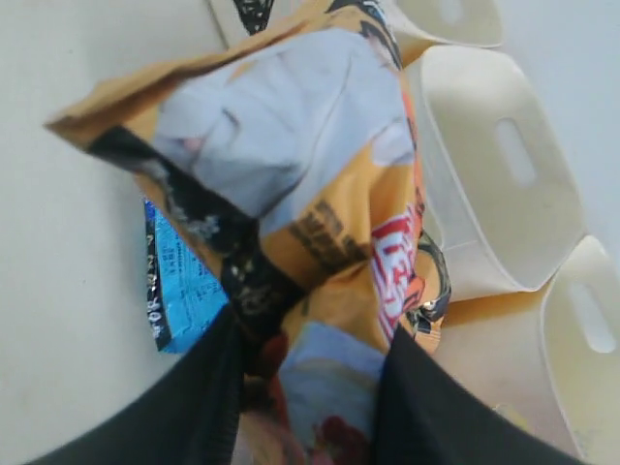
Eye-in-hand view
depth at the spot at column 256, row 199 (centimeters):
9.0
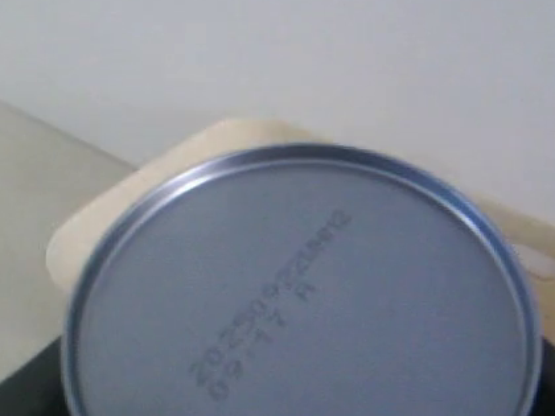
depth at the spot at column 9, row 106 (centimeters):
93.6
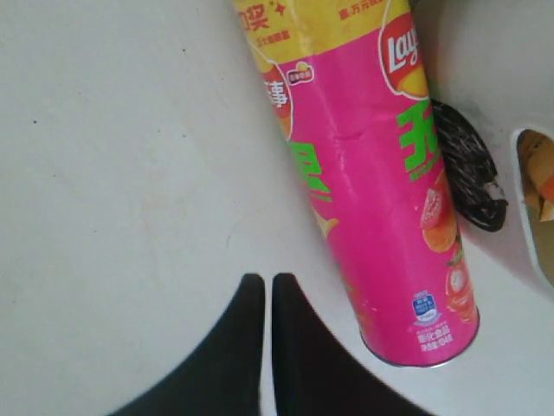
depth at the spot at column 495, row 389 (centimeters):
35.2
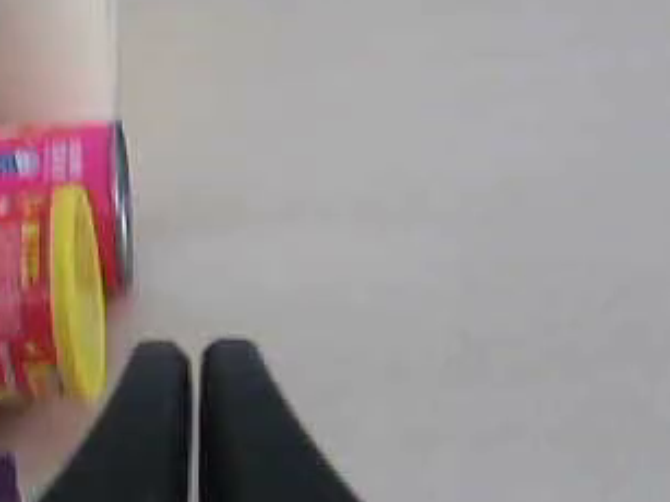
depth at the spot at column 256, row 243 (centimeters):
46.7
